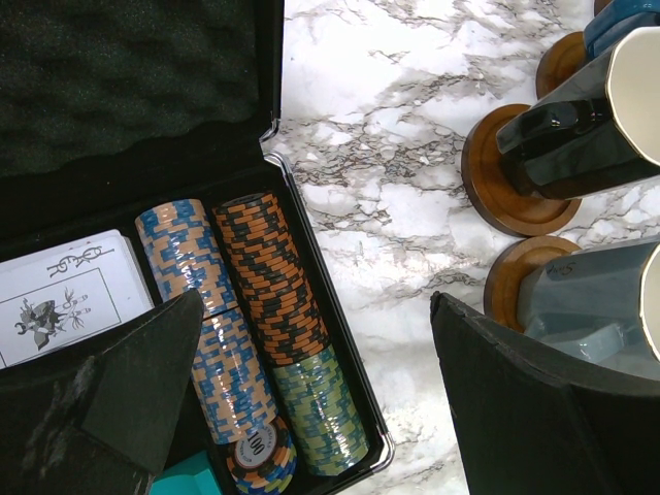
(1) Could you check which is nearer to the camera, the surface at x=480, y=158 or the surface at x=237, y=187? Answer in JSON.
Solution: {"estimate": "surface at x=237, y=187"}
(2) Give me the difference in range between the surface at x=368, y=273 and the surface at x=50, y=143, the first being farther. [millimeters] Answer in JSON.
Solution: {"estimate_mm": 94}
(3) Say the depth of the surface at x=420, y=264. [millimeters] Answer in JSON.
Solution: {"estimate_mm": 303}
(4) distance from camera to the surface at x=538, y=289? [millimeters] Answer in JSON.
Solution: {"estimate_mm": 276}
